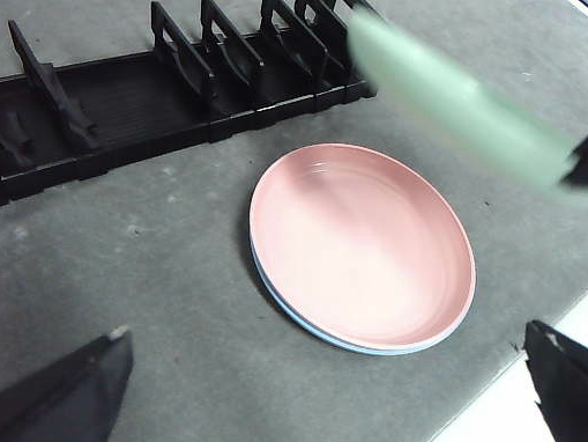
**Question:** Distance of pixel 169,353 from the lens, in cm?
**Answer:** roughly 38 cm

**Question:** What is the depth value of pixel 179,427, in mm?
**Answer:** roughly 349 mm

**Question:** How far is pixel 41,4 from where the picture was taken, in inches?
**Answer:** roughly 22 in

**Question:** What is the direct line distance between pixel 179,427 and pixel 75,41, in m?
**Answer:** roughly 0.39 m

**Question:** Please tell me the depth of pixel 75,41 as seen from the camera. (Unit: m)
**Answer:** roughly 0.54 m

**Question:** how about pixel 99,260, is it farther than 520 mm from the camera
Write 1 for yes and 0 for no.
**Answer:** 0

